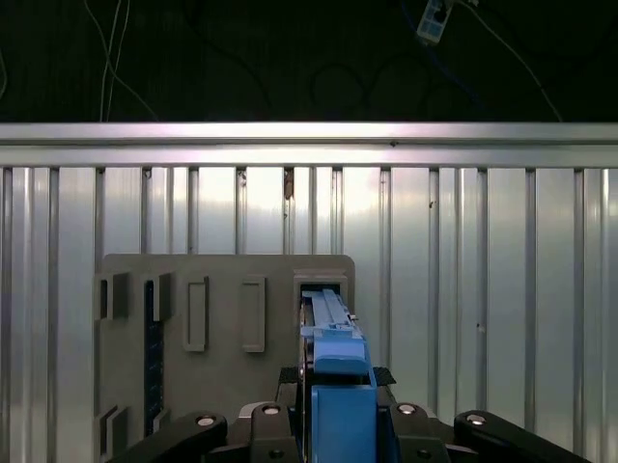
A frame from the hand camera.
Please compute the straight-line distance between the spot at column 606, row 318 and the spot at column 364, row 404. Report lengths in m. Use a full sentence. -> The Euclidean distance from the spot at column 606, row 318 to the spot at column 364, row 404 measures 0.295 m.
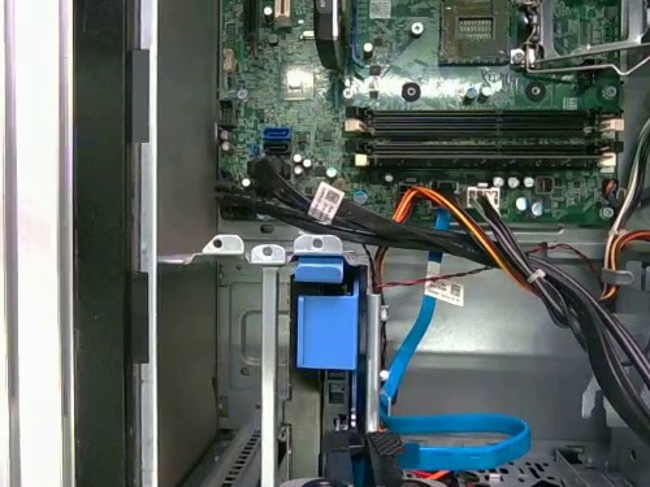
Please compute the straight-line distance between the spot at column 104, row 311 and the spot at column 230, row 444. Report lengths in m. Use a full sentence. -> The Euclidean distance from the spot at column 104, row 311 to the spot at column 230, row 444 measures 0.163 m.
